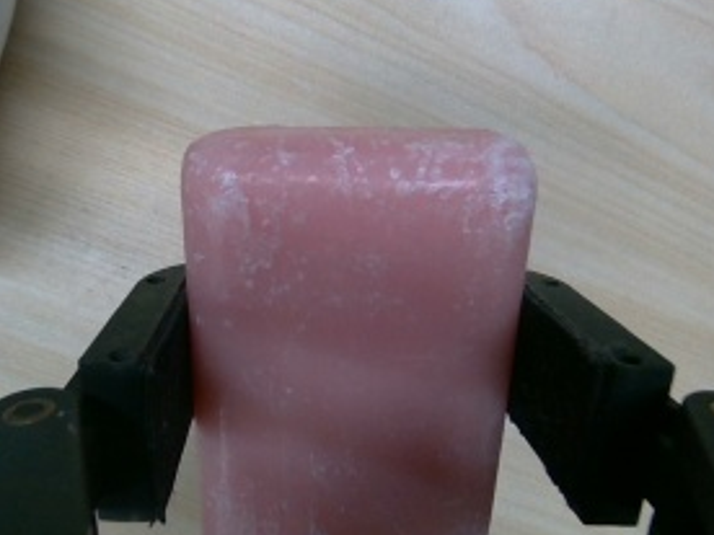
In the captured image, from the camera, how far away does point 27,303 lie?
162 mm

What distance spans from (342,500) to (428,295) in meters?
0.037

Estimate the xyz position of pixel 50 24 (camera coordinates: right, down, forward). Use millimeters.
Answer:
(-84, -67, 145)

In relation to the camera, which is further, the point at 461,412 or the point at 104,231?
the point at 104,231

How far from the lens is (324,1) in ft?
0.496

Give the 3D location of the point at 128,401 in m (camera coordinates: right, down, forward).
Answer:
(-0.029, 0.017, 0.068)

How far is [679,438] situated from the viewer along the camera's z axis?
2.80 inches

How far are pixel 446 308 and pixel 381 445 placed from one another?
0.024 meters

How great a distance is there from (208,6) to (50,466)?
0.131 metres

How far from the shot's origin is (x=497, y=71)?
0.160m

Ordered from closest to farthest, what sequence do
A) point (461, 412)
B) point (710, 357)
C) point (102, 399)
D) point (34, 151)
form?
point (102, 399), point (461, 412), point (34, 151), point (710, 357)

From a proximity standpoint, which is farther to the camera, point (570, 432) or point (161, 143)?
point (161, 143)

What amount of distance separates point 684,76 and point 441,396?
130 mm

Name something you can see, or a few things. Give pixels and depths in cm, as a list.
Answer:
- pale wood table [655, 104]: 16.5 cm
- unmarked pink soap bar [353, 350]: 8.4 cm

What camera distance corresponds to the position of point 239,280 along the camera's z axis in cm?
8.0

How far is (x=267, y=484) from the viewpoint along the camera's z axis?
0.292 ft

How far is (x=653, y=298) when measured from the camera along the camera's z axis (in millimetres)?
179

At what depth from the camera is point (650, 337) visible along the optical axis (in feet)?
0.597
